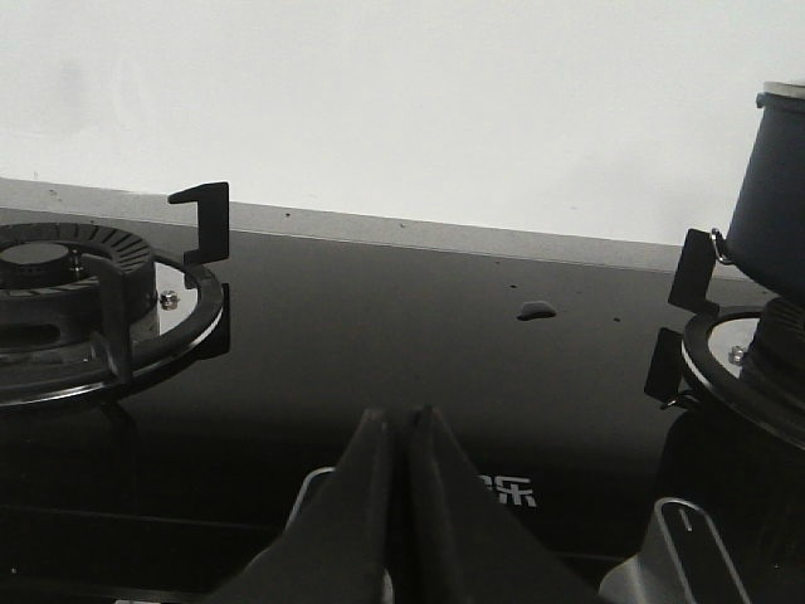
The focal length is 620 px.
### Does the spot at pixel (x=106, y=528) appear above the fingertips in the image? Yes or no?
No.

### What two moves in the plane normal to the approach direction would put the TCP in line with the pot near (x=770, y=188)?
174 millimetres right, then 8 millimetres up.

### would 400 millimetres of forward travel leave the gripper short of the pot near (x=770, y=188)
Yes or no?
No.

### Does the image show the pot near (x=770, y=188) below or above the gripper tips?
Above.

